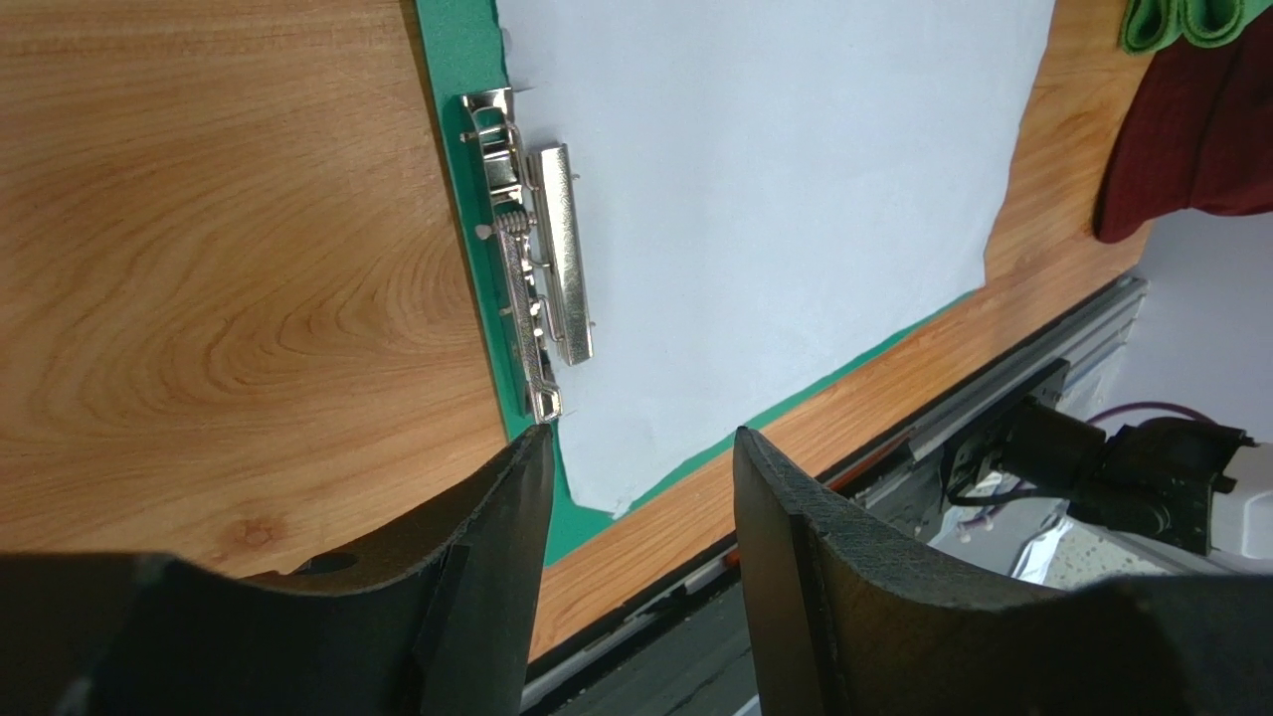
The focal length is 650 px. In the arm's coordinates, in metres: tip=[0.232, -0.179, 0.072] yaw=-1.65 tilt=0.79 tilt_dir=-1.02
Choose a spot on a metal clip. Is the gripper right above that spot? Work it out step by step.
Metal clip: at (528, 180)
Spot straight below the gripper: (505, 352)
Gap right in the picture ≈ 0.010 m
Gap up in the picture ≈ 0.051 m
Picture right, in the arm's axes = (cos(yaw), sin(yaw)) = (cos(-1.65), sin(-1.65)) = (-0.079, -0.997)
Picture up, in the arm's axes = (-sin(yaw), cos(yaw)) = (0.997, -0.079)
Move = gap right * picture right + gap up * picture up = 0.010 * (-0.079, -0.997) + 0.051 * (0.997, -0.079) = (0.050, -0.014) m
New position = tip + move = (0.232, -0.179) + (0.050, -0.014) = (0.282, -0.193) m
Distance to move = sqrt(0.050^2 + (-0.014)^2) = 0.052 m
Lined up (within 0.02 m)? 0.052 >= 0.02, so no
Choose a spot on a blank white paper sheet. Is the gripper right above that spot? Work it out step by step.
Blank white paper sheet: at (789, 130)
Spot straight below the gripper: (505, 352)
Gap right in the picture ≈ 0.122 m
Gap up in the picture ≈ 0.058 m
Picture right, in the arm's axes = (cos(yaw), sin(yaw)) = (cos(-1.65), sin(-1.65)) = (-0.079, -0.997)
Picture up, in the arm's axes = (-sin(yaw), cos(yaw)) = (0.997, -0.079)
Move = gap right * picture right + gap up * picture up = 0.122 * (-0.079, -0.997) + 0.058 * (0.997, -0.079) = (0.048, -0.126) m
New position = tip + move = (0.232, -0.179) + (0.048, -0.126) = (0.280, -0.305) m
Distance to move = sqrt(0.048^2 + (-0.126)^2) = 0.135 m
Lined up (within 0.02 m)? 0.135 >= 0.02, so no
